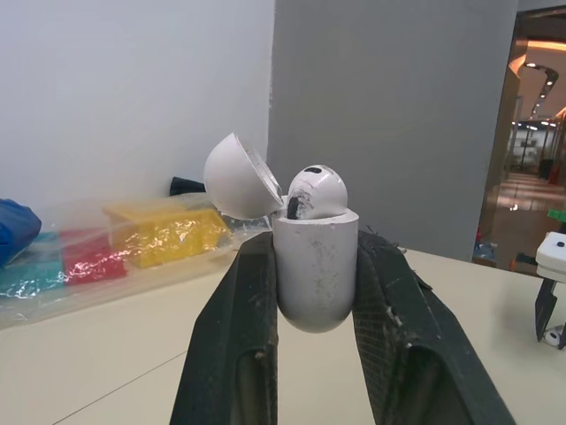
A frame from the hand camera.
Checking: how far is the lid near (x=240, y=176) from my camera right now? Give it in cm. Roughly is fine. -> 8
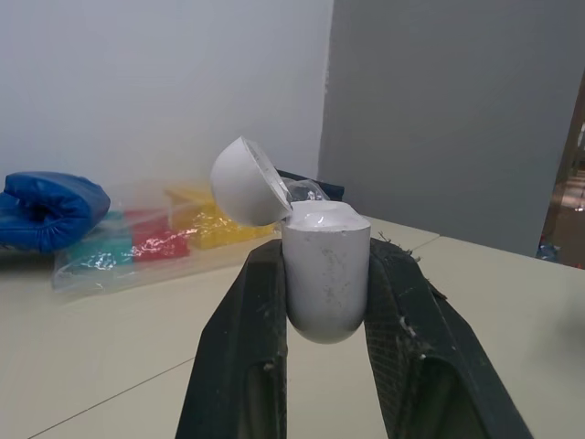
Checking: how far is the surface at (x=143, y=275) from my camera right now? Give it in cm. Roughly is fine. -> 41
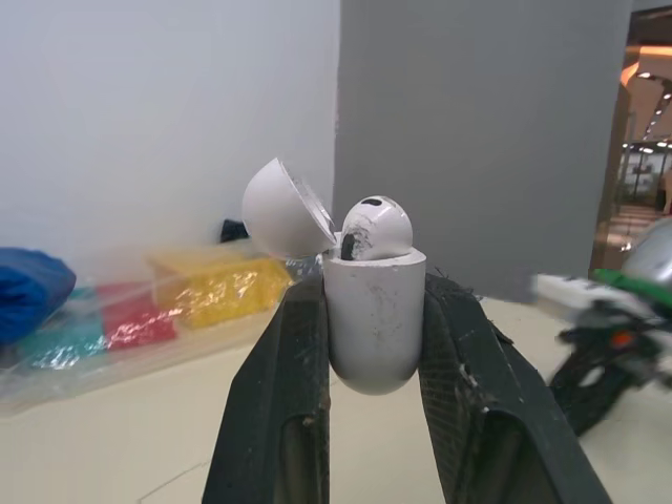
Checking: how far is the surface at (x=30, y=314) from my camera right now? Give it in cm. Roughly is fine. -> 36
